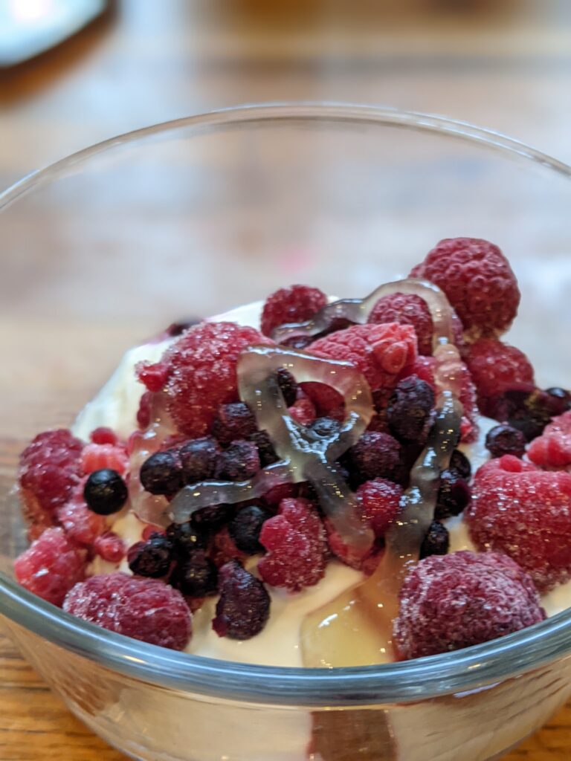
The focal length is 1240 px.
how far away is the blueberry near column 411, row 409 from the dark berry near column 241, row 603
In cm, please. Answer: 4.3 cm
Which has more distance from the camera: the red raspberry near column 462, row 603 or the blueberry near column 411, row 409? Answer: the blueberry
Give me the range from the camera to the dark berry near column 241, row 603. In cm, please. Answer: 19.3 cm
